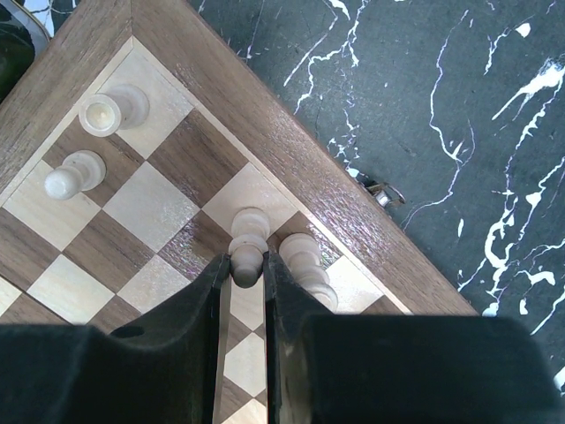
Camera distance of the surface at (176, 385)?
6.2 cm
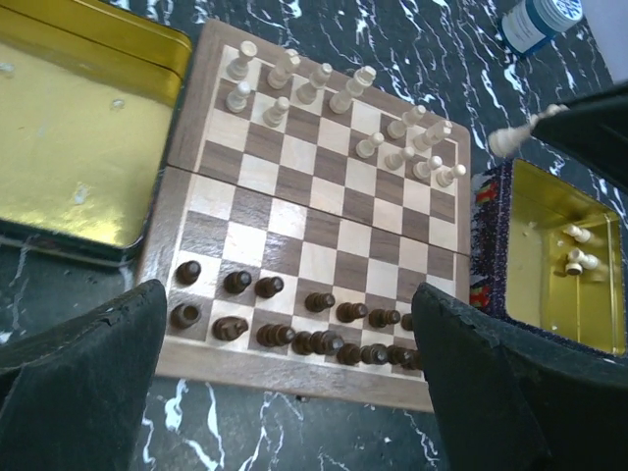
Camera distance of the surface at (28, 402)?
6.9 cm
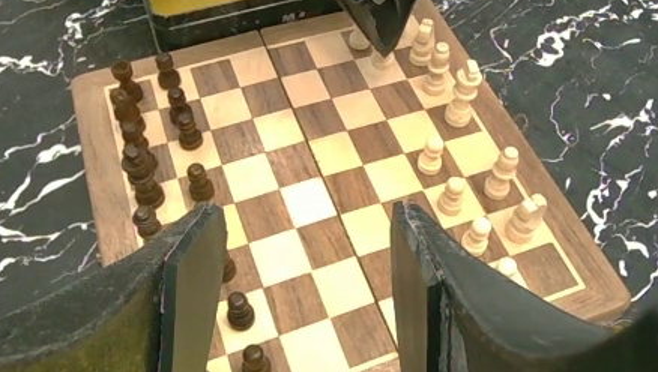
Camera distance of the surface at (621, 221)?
44.1 cm
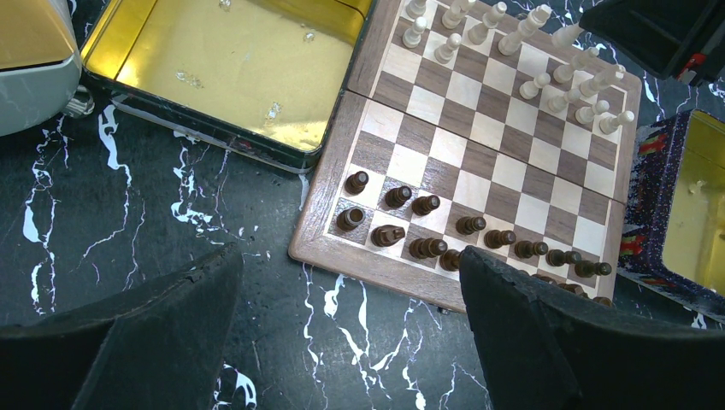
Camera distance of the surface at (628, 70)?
41.5 cm
